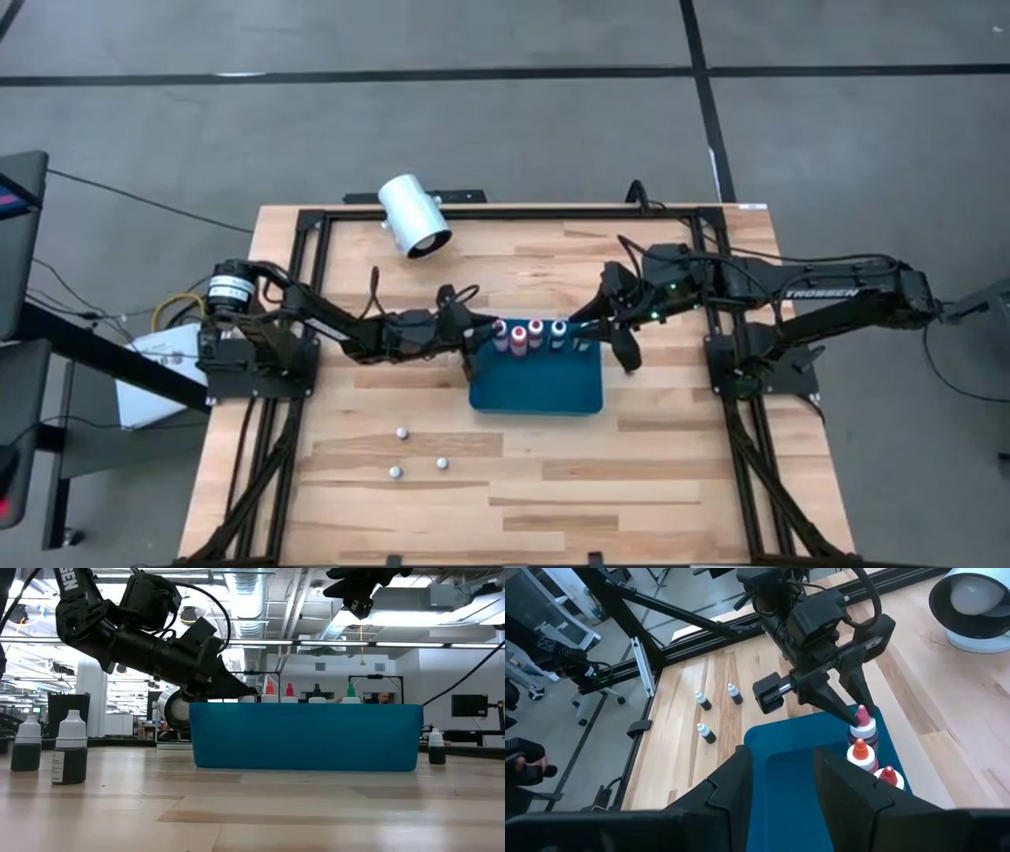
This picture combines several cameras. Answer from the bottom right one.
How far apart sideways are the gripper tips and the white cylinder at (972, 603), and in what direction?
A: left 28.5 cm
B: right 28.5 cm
B
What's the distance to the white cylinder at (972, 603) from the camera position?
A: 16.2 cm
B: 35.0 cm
B
